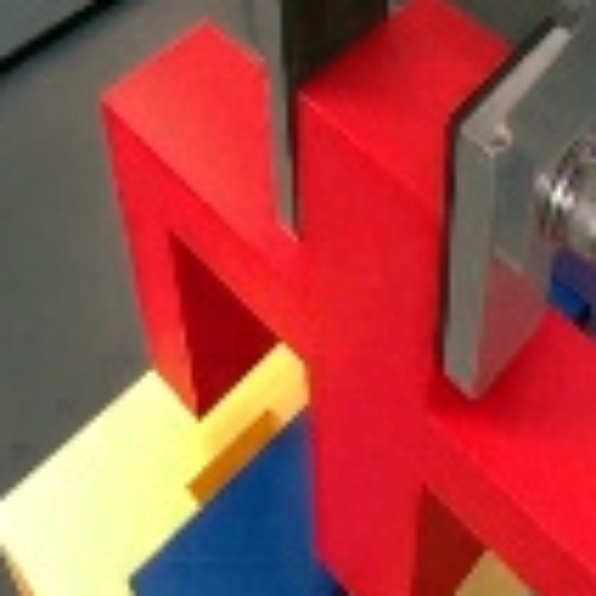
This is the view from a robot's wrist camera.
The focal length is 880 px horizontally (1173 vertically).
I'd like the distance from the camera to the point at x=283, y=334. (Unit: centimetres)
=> The depth is 17.7 cm.
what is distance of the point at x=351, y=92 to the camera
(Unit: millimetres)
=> About 143 mm from the camera.
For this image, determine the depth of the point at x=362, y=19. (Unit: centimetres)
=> Around 14.8 cm.
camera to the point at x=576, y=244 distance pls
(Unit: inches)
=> Depth: 4.6 in.
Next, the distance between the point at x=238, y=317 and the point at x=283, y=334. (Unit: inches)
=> Best guess: 2.3 in.
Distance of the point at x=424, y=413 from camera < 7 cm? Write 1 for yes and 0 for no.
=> 0
